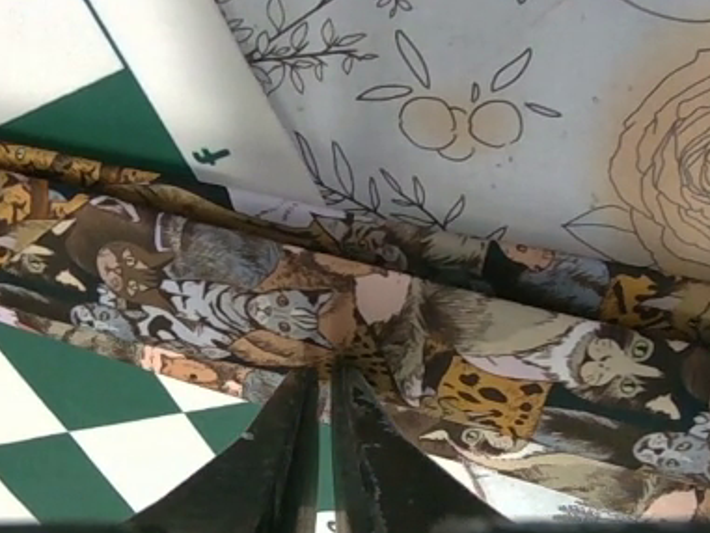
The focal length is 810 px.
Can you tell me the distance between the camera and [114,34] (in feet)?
0.43

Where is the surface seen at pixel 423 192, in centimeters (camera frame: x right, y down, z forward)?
(1.1, -1.2, 13.6)

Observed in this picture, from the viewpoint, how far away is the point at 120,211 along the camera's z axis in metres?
0.14

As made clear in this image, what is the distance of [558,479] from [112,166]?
100mm

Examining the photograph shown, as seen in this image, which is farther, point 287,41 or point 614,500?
point 614,500

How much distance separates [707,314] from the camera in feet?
0.43

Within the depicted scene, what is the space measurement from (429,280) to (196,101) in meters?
0.05

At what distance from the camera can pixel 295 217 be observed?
0.14 metres

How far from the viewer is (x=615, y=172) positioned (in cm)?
12.6

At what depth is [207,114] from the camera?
0.14m

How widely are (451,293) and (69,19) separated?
0.252ft

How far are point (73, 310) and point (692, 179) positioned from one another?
0.354ft

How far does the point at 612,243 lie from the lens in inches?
5.25

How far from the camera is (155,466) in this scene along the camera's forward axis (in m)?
0.20

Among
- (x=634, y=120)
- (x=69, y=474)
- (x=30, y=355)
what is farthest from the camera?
(x=69, y=474)

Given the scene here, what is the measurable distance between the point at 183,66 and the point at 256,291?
0.04 m

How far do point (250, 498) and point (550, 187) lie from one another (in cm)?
7.2

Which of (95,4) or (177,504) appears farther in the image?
(95,4)

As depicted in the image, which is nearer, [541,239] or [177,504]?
[177,504]

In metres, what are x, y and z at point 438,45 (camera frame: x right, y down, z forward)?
(0.012, -0.033, 0.121)

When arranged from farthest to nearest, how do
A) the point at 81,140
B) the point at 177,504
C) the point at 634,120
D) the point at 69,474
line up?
the point at 69,474 > the point at 81,140 > the point at 634,120 > the point at 177,504

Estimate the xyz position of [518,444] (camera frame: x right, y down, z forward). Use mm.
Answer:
(29, 32, 144)

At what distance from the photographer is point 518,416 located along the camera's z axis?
0.456 feet
